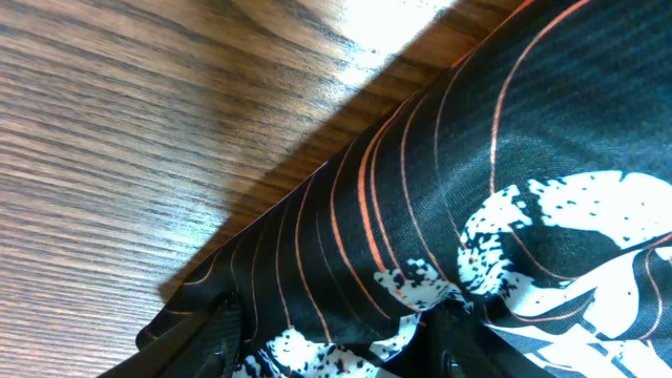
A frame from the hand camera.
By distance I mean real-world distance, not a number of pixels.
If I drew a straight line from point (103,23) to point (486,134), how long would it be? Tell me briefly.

The distance separating point (103,23) and point (486,134) is roughly 8.5 cm.

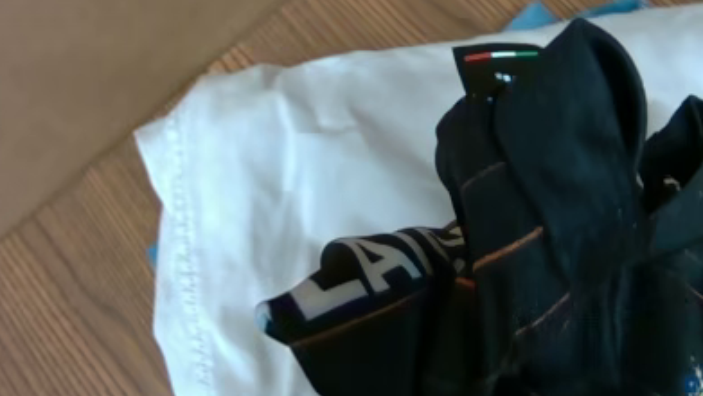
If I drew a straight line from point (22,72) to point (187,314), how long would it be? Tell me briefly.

The distance separating point (22,72) and point (187,314) is roughly 14.9 cm.

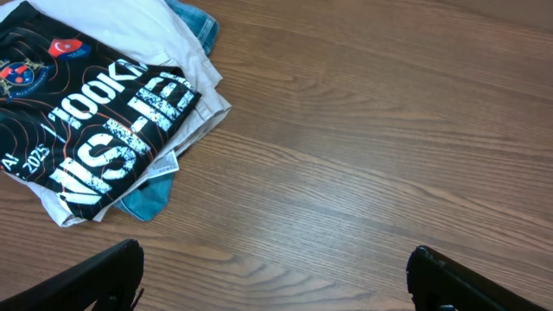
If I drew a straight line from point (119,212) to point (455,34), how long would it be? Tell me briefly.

The distance separating point (119,212) and point (455,34) is roughly 62.8 cm.

